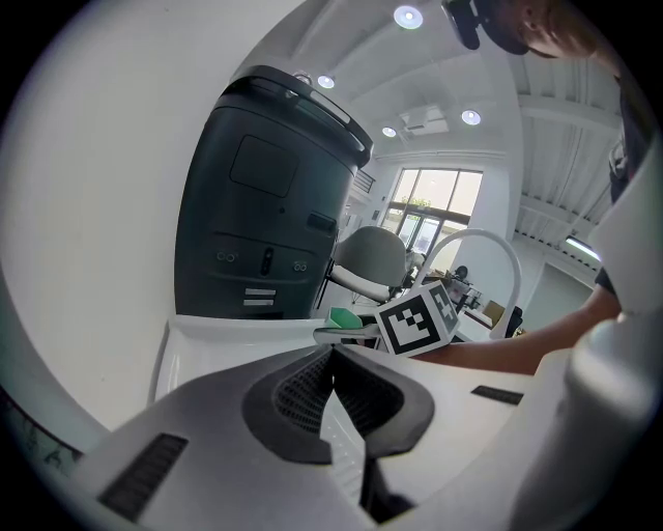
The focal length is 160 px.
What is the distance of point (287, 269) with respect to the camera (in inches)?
19.49

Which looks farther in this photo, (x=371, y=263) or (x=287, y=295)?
(x=371, y=263)

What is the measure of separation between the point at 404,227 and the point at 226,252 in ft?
19.491

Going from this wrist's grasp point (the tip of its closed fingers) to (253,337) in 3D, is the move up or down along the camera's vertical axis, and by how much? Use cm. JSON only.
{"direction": "down", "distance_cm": 6.5}

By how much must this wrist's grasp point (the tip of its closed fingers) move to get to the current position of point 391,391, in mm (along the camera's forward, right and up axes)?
(-52, 20, -3)

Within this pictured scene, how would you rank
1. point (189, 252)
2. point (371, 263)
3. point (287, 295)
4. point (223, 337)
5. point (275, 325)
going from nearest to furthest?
point (223, 337) < point (275, 325) < point (189, 252) < point (287, 295) < point (371, 263)

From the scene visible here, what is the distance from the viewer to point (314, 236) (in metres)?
0.508

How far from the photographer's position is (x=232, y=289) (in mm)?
409

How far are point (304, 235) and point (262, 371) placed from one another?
444 millimetres

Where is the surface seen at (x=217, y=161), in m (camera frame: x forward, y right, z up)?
(0.273, -0.262, 0.244)

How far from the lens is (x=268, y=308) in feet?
1.669

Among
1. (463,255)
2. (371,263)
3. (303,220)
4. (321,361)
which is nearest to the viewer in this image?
(321,361)

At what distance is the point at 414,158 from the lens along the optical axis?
4.652 m

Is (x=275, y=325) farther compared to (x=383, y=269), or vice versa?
(x=383, y=269)

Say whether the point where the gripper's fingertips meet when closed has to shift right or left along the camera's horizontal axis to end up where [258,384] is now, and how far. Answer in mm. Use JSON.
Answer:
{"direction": "left", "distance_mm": 40}

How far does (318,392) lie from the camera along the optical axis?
8.2 centimetres

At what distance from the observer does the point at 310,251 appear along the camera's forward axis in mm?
522

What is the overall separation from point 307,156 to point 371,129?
21.861 ft

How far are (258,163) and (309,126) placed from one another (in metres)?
0.176

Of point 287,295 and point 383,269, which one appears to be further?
point 383,269

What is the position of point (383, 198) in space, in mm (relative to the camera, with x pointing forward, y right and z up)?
(5860, 2162, 2773)

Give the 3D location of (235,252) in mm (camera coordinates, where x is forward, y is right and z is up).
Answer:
(380, -253, 39)

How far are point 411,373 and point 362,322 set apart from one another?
0.210 metres

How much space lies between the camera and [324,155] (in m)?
0.406

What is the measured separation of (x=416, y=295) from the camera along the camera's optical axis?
0.150m

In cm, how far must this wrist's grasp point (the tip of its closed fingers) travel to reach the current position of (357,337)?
9.4

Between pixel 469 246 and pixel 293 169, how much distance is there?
498.6 centimetres
